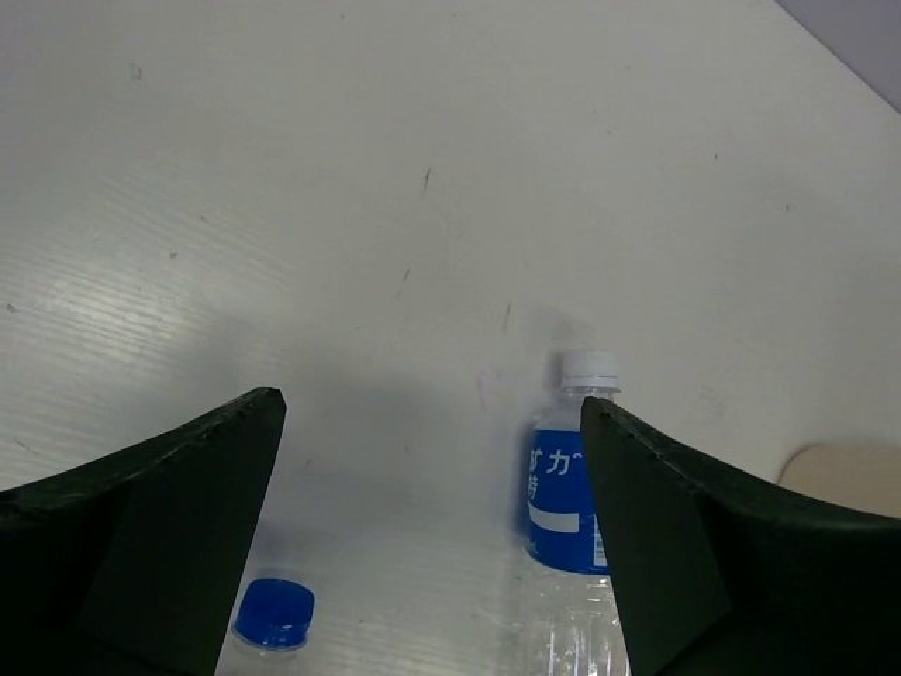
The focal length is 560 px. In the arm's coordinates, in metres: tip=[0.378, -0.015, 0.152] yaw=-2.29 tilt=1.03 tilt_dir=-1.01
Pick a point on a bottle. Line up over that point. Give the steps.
Bottle: pixel (570, 623)
Spot straight below the gripper: (321, 396)
Offset right in the picture ≈ 0.153 m
Offset up in the picture ≈ -0.135 m
Picture right, in the arm's axes = (cos(yaw), sin(yaw)) = (cos(-2.29), sin(-2.29)) = (-0.659, -0.752)
Picture up, in the arm's axes = (-sin(yaw), cos(yaw)) = (0.752, -0.659)
Move = offset right × picture right + offset up × picture up = 0.153 × (-0.659, -0.752) + (-0.135) × (0.752, -0.659) = (-0.202, -0.026) m
Target = tip + move = (0.378, -0.015) + (-0.202, -0.026) = (0.176, -0.041) m
Distance to move = √((-0.202)² + (-0.026)²) = 0.204 m
Already lined up (within 0.02 m)? 0.204 ≥ 0.02, so no
